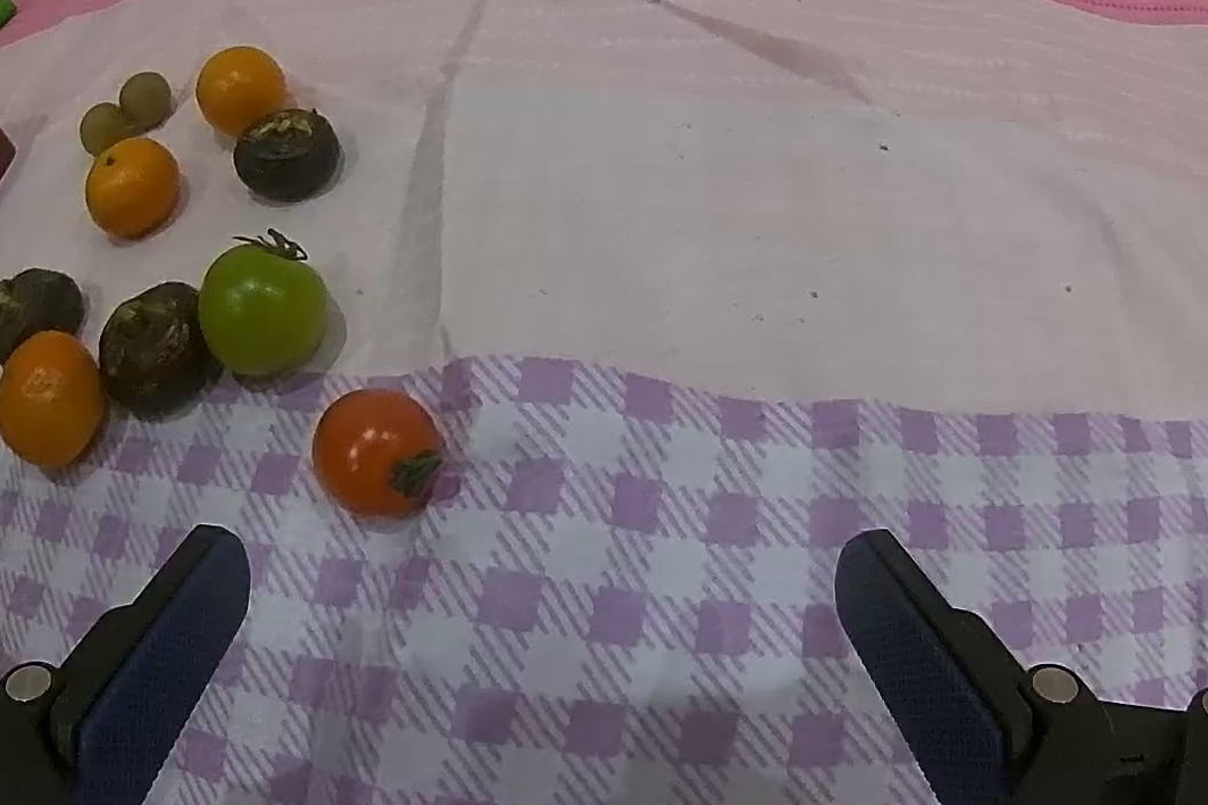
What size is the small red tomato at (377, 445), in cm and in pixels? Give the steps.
Real span ≈ 3.0 cm
Edges: (377, 388), (377, 519)
Span in pixels = 519 - 388 = 131 px
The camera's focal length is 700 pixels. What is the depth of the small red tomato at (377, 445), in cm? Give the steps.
Depth = focal length * real span / span in pixels = 700 * 3.0 / 131 = 16.0 cm
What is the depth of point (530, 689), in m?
0.135
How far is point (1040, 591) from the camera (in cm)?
13.5
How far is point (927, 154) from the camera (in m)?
0.205
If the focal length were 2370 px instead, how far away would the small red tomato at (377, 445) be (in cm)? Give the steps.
Depth = focal length * real span / span in pixels = 2370 * 3.0 / 131 = 54.3 cm
